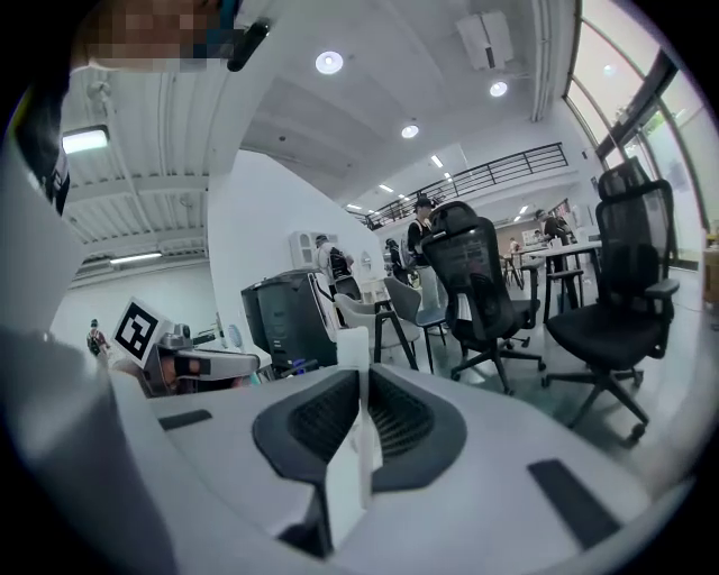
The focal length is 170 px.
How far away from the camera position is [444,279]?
3.403 feet

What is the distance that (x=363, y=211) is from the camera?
24.290 ft

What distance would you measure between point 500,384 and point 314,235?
3164 mm

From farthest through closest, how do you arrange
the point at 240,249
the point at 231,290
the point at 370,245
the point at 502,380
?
the point at 370,245, the point at 240,249, the point at 231,290, the point at 502,380

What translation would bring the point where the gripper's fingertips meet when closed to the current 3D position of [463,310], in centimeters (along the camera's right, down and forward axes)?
(56.6, 10.5, 77.4)

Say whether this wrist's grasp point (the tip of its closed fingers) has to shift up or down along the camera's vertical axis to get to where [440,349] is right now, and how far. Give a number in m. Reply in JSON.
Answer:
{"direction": "down", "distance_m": 0.608}

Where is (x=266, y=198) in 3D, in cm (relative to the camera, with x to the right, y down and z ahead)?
(-170.9, -147.4, 252.4)

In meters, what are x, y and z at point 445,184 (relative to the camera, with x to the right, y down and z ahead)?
(2.579, -3.162, 4.710)

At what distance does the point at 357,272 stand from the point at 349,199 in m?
4.563

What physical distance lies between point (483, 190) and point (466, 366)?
5.072m

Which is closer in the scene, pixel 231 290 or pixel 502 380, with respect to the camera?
pixel 502 380

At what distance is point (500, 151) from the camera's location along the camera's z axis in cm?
326.4

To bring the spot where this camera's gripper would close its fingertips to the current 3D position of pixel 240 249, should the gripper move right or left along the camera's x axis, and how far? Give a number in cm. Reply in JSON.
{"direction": "left", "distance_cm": 178.0}

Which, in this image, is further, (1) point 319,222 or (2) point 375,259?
(2) point 375,259

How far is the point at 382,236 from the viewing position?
21.248 ft

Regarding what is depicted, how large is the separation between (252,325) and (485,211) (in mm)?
6129

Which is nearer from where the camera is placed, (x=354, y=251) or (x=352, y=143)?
(x=354, y=251)

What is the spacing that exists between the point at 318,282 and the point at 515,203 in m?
5.689

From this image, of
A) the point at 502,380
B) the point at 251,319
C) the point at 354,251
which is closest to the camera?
the point at 502,380

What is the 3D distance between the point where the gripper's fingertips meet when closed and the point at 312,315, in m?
1.518

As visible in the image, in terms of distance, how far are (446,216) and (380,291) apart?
117.37 inches

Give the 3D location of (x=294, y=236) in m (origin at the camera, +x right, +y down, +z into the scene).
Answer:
(-1.196, -0.793, 2.707)

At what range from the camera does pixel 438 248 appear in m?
0.948

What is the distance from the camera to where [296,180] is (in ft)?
9.994

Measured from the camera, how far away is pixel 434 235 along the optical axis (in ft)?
2.898

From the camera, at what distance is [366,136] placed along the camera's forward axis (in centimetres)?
465.3

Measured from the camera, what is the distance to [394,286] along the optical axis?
4.138 ft
